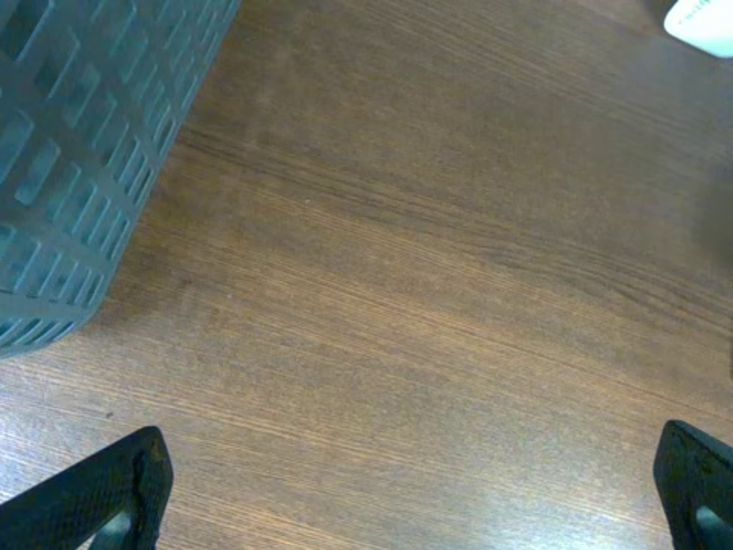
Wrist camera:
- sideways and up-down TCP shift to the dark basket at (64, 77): 13.2 cm left, 5.8 cm up
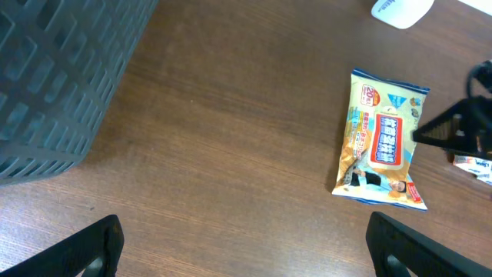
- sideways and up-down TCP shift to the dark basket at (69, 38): 13.2 cm left, 5.8 cm up
